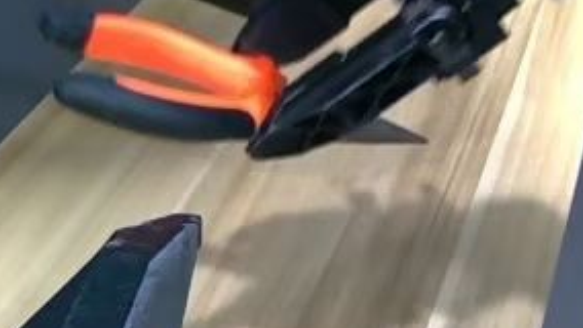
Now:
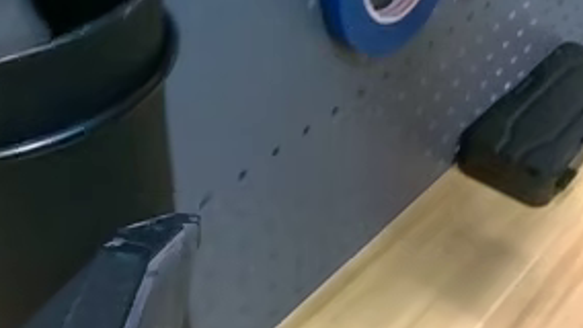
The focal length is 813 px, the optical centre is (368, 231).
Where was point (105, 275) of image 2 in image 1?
on the gripper
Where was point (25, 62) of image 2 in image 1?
out of view
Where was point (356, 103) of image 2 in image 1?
out of view
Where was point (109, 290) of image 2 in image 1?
on the gripper
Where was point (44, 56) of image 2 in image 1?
out of view
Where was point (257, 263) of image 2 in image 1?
out of view
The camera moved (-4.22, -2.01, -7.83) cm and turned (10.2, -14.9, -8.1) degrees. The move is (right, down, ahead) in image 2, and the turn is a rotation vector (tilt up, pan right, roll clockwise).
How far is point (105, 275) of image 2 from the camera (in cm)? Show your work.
In image 1: it moves with the camera, so can't triangulate
Depth by eye ≈ 9.8 cm
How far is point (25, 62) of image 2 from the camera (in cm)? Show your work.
In image 1: out of view, so can't triangulate
Depth by eye ≈ 13.9 cm
